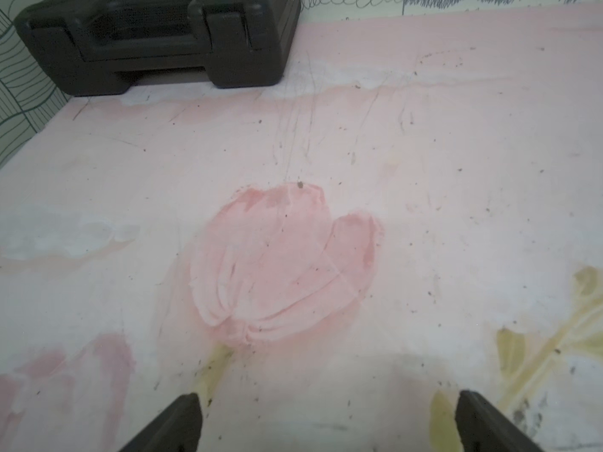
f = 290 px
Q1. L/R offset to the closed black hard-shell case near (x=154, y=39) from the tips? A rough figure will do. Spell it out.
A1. Fifteen centimetres to the left

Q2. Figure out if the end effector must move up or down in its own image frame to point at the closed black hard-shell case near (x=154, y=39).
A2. Up

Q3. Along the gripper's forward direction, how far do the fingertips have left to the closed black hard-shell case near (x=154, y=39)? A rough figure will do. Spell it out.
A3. Twenty-four centimetres

